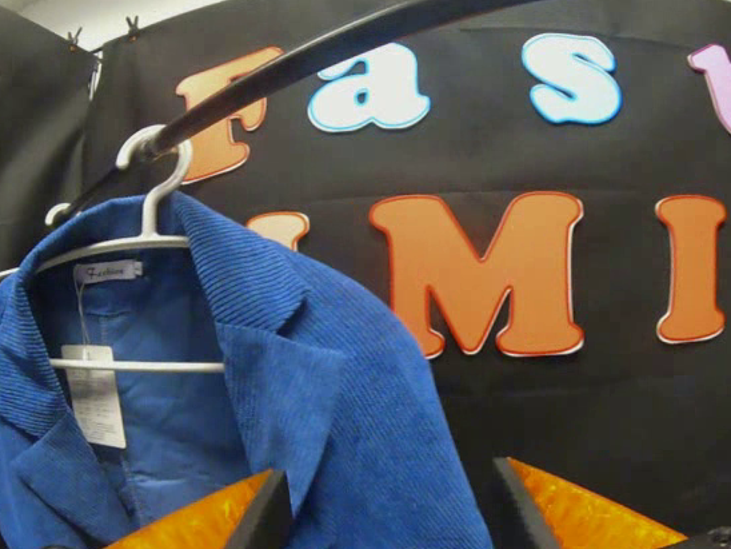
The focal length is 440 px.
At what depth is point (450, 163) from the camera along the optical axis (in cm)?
73.5

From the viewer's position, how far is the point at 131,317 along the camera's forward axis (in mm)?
314

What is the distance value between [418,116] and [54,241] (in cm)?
67.8

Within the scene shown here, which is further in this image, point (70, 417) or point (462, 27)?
point (462, 27)

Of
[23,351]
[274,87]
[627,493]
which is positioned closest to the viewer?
[274,87]

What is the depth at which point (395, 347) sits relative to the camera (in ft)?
0.966

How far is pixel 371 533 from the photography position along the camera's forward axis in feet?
0.914

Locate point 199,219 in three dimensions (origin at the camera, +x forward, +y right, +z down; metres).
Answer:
(0.276, -0.114, -0.043)

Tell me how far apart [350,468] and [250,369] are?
4.38 inches

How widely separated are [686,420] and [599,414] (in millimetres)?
203

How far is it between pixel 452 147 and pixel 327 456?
0.646m

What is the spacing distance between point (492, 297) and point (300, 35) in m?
0.772

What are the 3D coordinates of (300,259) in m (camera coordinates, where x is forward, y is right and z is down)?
(0.304, -0.046, -0.012)

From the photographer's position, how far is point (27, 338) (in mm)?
253

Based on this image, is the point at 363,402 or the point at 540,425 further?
the point at 540,425

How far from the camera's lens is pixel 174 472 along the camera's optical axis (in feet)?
1.053

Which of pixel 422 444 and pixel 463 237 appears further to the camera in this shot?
pixel 463 237

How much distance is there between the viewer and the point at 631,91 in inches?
27.22

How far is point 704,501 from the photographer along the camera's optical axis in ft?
1.898

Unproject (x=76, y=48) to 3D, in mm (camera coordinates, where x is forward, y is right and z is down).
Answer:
(963, -947, -844)

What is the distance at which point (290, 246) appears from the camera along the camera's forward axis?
0.753 metres

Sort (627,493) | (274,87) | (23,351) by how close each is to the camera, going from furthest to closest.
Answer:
1. (627,493)
2. (23,351)
3. (274,87)

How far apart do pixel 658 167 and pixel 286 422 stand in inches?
32.62
